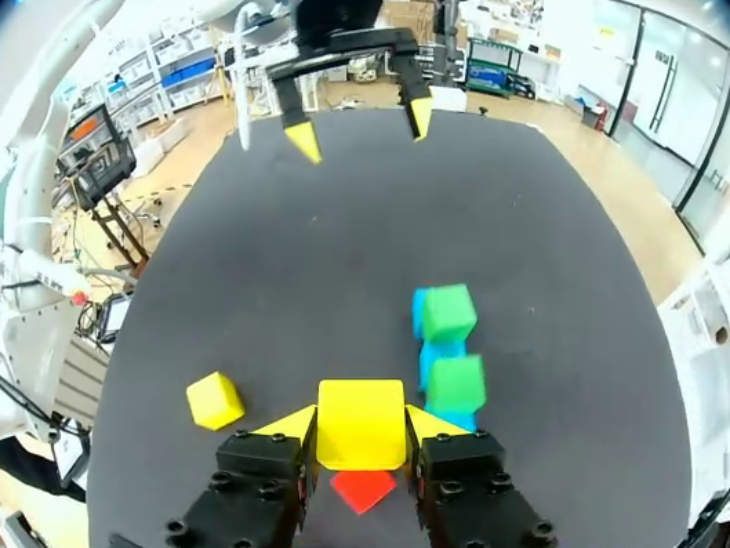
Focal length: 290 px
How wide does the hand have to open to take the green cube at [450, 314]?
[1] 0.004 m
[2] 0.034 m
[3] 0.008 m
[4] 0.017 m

[2] 0.034 m

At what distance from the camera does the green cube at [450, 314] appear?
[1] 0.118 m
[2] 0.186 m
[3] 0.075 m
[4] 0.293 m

[2] 0.186 m

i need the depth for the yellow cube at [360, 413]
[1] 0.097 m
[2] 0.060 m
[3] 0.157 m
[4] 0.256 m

[1] 0.097 m

